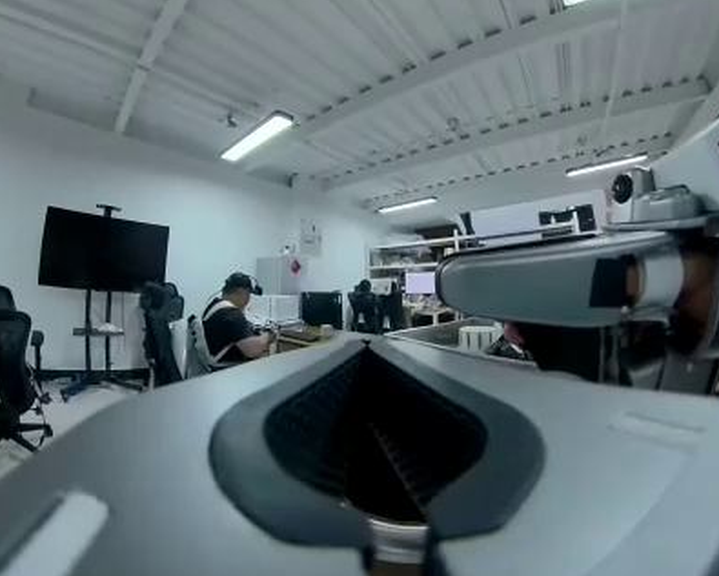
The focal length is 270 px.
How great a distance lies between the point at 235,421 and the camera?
67 mm

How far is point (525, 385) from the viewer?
0.244ft

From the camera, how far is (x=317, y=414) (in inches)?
3.61

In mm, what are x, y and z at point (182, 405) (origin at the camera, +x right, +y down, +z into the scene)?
(-47, 34, 69)

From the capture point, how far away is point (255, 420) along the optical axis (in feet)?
0.23

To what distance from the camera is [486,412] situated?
68 millimetres

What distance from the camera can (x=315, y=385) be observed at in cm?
8.8

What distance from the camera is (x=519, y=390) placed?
0.239ft

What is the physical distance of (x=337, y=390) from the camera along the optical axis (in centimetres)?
10.1

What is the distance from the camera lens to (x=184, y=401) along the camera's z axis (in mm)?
70
